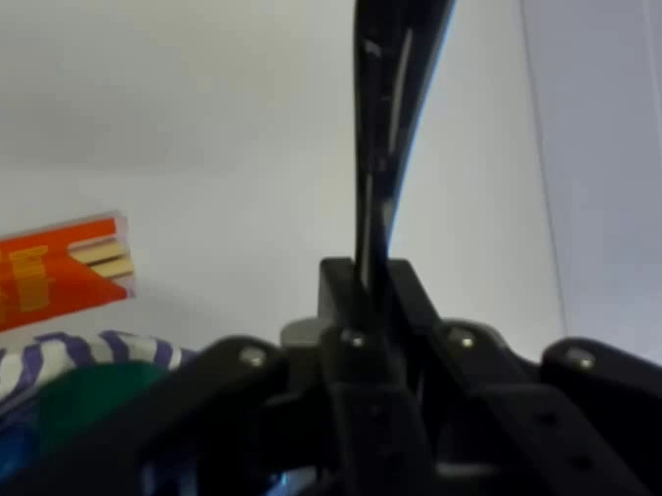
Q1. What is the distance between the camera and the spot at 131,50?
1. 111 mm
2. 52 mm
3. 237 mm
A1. 3

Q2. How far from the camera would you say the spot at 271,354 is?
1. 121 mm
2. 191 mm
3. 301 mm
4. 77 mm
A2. 1

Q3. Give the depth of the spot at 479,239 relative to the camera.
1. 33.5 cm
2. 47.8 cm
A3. 1

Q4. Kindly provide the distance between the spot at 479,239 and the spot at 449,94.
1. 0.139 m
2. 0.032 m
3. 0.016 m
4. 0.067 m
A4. 4

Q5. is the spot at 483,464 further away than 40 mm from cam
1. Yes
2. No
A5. 1

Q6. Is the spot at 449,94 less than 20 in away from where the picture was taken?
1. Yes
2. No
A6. 1

